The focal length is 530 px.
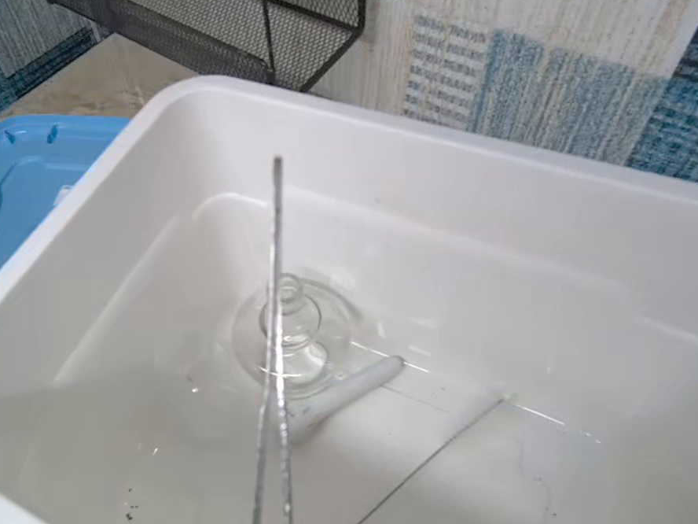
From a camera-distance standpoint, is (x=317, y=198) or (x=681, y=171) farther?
(x=681, y=171)

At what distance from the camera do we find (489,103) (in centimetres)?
50.4

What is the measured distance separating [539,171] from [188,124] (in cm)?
18.3

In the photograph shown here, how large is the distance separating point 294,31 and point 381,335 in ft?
1.017

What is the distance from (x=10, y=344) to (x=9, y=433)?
0.040 m

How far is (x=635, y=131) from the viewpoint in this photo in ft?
1.488

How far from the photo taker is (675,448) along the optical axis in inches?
11.78

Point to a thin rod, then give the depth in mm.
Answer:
(424, 459), 342 mm

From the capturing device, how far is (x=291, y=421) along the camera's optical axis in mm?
334

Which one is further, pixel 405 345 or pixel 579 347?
pixel 405 345

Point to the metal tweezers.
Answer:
(274, 359)

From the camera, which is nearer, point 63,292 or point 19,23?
point 63,292

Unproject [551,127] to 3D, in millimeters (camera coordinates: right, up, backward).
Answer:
(163, 102, -487)

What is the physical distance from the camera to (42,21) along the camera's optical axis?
649 millimetres

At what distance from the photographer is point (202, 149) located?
1.018 feet

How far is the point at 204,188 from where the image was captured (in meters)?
0.324

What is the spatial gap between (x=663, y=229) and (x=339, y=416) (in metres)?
0.207

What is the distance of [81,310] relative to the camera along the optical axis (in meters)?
0.252

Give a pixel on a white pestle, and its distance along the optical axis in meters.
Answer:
[345,394], 0.361 meters

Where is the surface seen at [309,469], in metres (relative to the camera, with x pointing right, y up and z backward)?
(-0.027, -0.127, -0.335)
